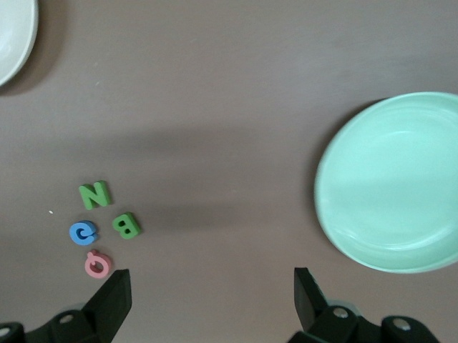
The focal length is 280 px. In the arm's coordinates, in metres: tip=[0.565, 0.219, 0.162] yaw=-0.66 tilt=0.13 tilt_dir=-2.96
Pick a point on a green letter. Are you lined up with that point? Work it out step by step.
Green letter: pixel (94, 196)
Where the gripper would land: (232, 192)
Offset right in the image ≈ -0.167 m
Offset up in the image ≈ -0.004 m
Image right, in the arm's axes = (cos(yaw), sin(yaw)) = (cos(-0.66), sin(-0.66)) = (0.790, -0.613)
Image up, in the arm's axes = (-sin(yaw), cos(yaw)) = (0.613, 0.790)
Move = offset right × image right + offset up × image up = -0.167 × (0.790, -0.613) + (-0.004) × (0.613, 0.790) = (-0.134, 0.099) m
Goal = tip + move = (0.565, 0.219) + (-0.134, 0.099) = (0.431, 0.318) m
Distance to move = √((-0.134)² + 0.099²) = 0.167 m
Lined up (within 0.02 m)? 0.167 ≥ 0.02, so no
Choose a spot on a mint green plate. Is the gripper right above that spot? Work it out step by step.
Mint green plate: pixel (387, 180)
Where the gripper would land: (232, 192)
Offset right in the image ≈ 0.175 m
Offset up in the image ≈ 0.017 m
Image right, in the arm's axes = (cos(yaw), sin(yaw)) = (cos(-0.66), sin(-0.66)) = (0.790, -0.613)
Image up, in the arm's axes = (-sin(yaw), cos(yaw)) = (0.613, 0.790)
Move = offset right × image right + offset up × image up = 0.175 × (0.790, -0.613) + 0.017 × (0.613, 0.790) = (0.149, -0.094) m
Goal = tip + move = (0.565, 0.219) + (0.149, -0.094) = (0.714, 0.125) m
Distance to move = √(0.149² + (-0.094)²) = 0.176 m
Lined up (within 0.02 m)? 0.176 ≥ 0.02, so no
